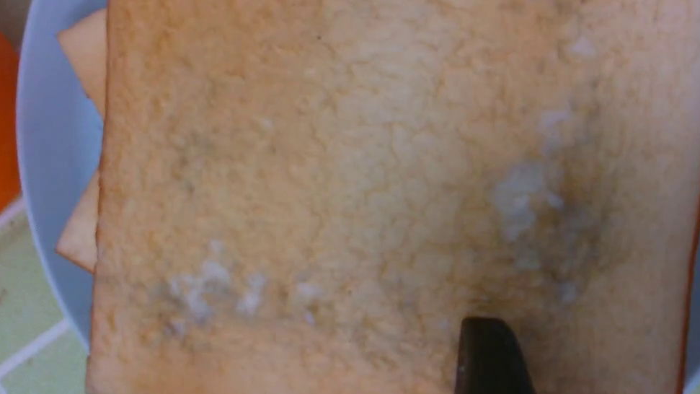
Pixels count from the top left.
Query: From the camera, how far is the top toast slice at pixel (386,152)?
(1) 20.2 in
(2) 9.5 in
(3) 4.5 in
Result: 3
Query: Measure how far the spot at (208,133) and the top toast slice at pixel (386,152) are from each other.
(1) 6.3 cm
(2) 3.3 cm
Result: 2
